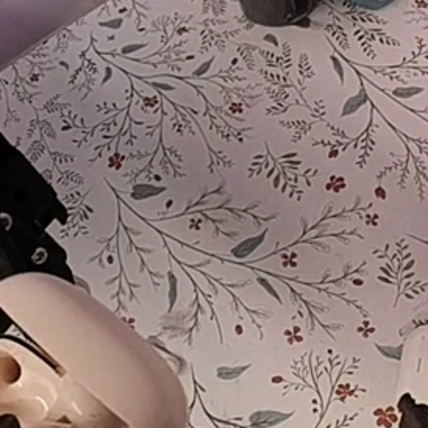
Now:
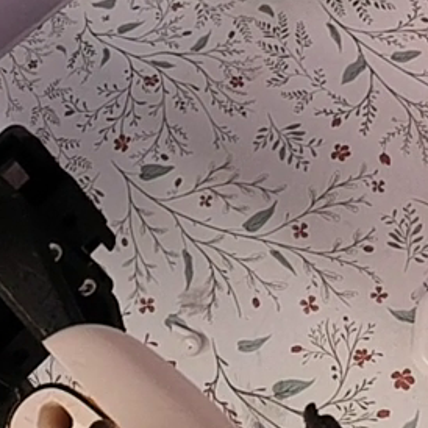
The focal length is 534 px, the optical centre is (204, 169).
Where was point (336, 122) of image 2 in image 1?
[333, 153]
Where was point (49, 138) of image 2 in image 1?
[44, 150]
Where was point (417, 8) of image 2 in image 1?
[422, 46]
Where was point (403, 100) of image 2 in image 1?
[402, 135]
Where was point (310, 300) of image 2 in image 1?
[294, 331]
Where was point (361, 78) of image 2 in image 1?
[361, 112]
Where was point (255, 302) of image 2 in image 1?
[238, 329]
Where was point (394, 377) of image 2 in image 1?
[376, 414]
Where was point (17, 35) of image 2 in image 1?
[23, 48]
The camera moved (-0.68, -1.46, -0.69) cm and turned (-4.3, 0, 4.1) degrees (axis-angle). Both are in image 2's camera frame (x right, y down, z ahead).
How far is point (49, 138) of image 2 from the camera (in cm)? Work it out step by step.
Same point in image 1: (44, 150)
Lens distortion: too large to triangulate
Depth ≈ 54.2 cm
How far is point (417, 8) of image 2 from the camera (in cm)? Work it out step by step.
Same point in image 1: (422, 46)
Lens distortion: too large to triangulate
Depth ≈ 50.7 cm
